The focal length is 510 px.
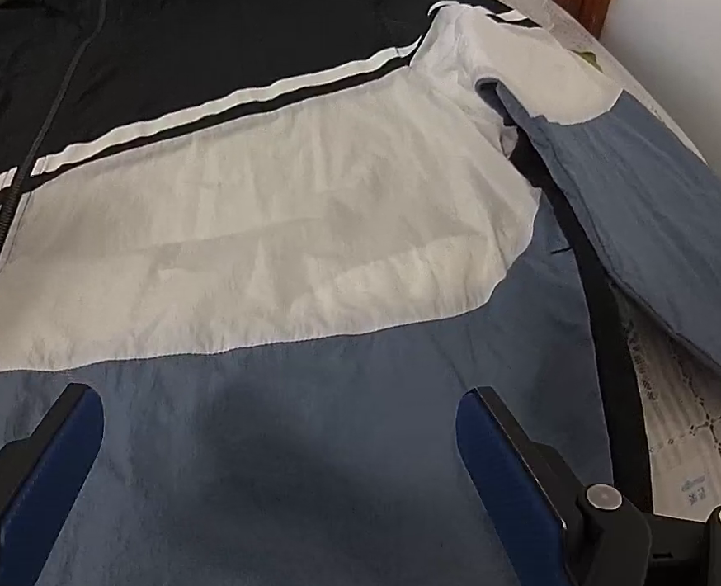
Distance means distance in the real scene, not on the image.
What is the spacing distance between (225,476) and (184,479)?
0.040 feet

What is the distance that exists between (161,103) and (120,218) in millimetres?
102

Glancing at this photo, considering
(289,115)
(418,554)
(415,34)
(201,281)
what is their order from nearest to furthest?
(418,554)
(201,281)
(289,115)
(415,34)

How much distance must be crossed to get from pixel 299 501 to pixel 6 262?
0.190 m

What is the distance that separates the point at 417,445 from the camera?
158 mm

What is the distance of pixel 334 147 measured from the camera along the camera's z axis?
275 millimetres

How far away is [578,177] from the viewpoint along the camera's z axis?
0.230 metres

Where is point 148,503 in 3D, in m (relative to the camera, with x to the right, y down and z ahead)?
(-0.058, 0.062, 0.129)

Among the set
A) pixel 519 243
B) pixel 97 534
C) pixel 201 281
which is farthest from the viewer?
pixel 519 243

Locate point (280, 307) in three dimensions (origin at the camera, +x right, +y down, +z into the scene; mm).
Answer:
(-28, 5, 180)

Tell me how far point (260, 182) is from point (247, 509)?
0.170 metres

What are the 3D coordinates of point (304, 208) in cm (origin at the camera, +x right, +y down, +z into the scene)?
(-2.6, -4.0, 23.9)

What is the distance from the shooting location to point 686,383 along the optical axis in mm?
210

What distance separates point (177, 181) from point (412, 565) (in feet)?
0.698

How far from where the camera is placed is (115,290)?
0.184 meters

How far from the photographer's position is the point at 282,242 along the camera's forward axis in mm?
210

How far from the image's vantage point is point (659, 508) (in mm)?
175

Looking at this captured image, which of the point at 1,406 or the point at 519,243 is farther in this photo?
the point at 519,243

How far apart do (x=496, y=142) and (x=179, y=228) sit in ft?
0.562

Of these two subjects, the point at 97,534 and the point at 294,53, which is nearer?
the point at 97,534

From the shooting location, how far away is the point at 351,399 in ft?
0.527

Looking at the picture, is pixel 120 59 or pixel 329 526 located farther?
pixel 120 59

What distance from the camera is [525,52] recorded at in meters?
0.293
